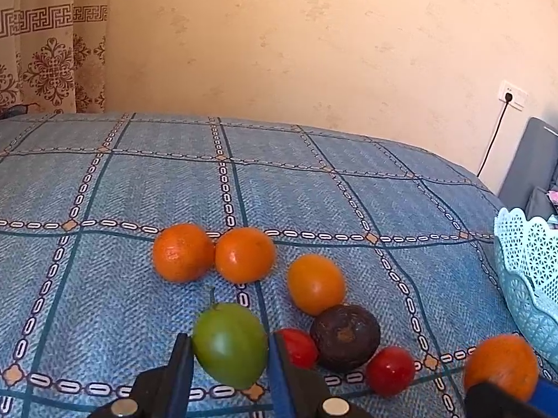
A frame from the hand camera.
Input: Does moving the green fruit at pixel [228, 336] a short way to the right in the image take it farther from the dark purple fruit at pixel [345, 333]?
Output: No.
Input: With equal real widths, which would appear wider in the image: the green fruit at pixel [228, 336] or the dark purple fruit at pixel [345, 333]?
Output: The green fruit.
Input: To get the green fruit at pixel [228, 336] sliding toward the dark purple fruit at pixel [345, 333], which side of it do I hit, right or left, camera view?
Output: Left.
